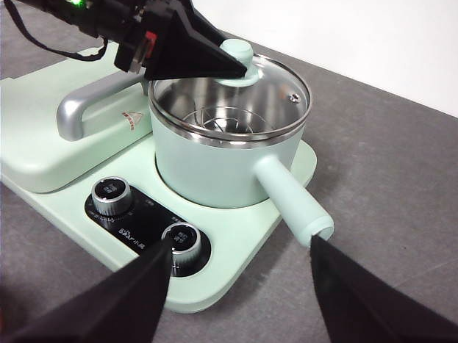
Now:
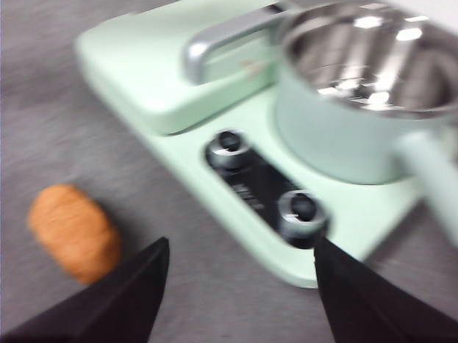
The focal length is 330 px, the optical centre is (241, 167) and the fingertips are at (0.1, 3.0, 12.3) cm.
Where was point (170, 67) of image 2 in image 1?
[47, 126]
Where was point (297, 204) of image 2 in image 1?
[177, 236]
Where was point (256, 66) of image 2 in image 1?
[135, 116]
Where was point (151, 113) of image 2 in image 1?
[20, 175]
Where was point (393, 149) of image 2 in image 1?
[250, 172]
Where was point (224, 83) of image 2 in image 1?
[103, 135]
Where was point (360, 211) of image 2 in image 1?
[235, 232]
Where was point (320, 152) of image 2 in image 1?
[194, 185]
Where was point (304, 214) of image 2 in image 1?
[184, 244]
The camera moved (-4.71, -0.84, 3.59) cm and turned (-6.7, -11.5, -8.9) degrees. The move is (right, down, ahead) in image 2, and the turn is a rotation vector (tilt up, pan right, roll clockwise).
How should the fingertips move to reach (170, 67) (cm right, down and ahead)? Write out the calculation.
In image 1: (47, 126)
Lens distortion: small
Without the rotation = (47, 126) rotated by (6.7, 11.5, 8.9) degrees = (135, 68)
Disparity in x = 135 - 170 = -35 px
Pixels from centre = 135 - 241 = -106 px
Depth = (focal length * move right - pixels from centre * move ahead) / disparity = (330 * (-4.71) - (-106) * 3.59) / (-35) = (-1554.3 - (-380.54)) / (-35) = -1173.76 / (-35) = 33.5 cm
Right of the camera = (x - centre x) * depth / focal length = (170 - 241) * 33.5 / 330 = -7.2 cm
Down from the camera = (y - centre y) * depth / focal length = (67 - 167) * 33.5 / 330 = -10.2 cm
From the fingertips = (right, down, depth) - fingertips = (-7.2, -10.2, 33.5) - (0.1, 3.0, 12.3) = (-7.3, -13.2, 21.2) cm
Is that point where the fingertips would close? no
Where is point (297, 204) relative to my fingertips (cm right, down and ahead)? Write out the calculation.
In image 1: (177, 236)
Lens distortion: small
Without the rotation = (177, 236) rotated by (6.7, 11.5, 8.9) degrees = (238, 190)
Disparity in x = 238 - 297 = -59 px
Pixels from centre = 238 - 241 = -3 px
Depth = (focal length * move right - pixels from centre * move ahead) / disparity = (330 * (-4.71) - (-3) * 3.59) / (-59) = (-1554.3 - (-10.77)) / (-59) = -1543.53 / (-59) = 26.2 cm
Right of the camera = (x - centre x) * depth / focal length = (297 - 241) * 26.2 / 330 = 4.4 cm
Down from the camera = (y - centre y) * depth / focal length = (204 - 167) * 26.2 / 330 = 2.9 cm
From the fingertips = (right, down, depth) - fingertips = (4.4, 2.9, 26.2) - (0.1, 3.0, 12.3) = (4.3, -0.1, 13.9) cm
Is that point where the fingertips would close? no
